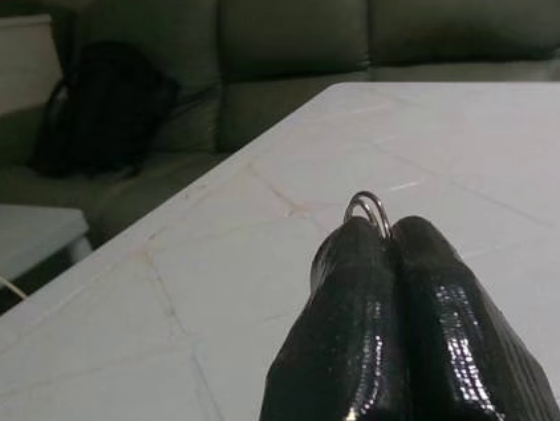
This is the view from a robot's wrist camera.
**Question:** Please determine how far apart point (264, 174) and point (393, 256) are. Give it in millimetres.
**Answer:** about 410 mm

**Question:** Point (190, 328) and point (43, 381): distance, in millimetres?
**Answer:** about 74 mm

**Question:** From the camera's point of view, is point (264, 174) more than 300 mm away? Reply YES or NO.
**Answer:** YES

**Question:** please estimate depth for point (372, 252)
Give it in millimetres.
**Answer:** about 80 mm

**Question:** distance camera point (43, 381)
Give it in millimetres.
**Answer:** about 276 mm

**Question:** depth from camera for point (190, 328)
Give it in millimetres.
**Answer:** about 294 mm

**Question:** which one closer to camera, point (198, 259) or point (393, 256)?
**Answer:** point (393, 256)

